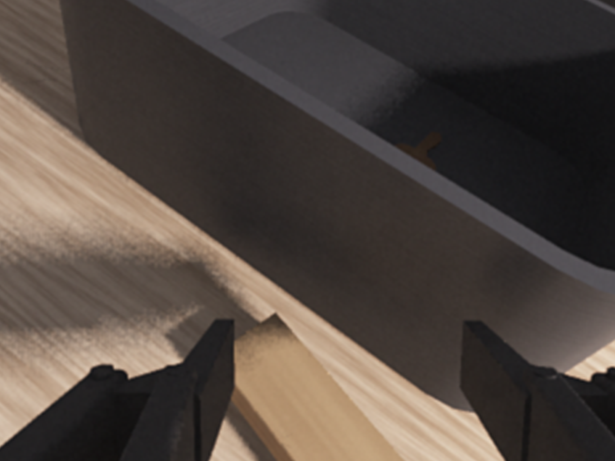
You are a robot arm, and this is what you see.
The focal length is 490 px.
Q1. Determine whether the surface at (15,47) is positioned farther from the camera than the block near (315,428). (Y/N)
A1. Y.

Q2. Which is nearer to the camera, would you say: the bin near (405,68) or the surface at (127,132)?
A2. Looks like the surface at (127,132).

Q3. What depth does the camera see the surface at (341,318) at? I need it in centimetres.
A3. Estimated at 19.0 centimetres.

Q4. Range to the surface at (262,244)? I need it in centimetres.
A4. 19.1 centimetres.

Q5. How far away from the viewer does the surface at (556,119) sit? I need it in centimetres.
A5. Estimated at 28.9 centimetres.

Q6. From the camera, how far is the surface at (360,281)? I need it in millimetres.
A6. Looks like 170 millimetres.

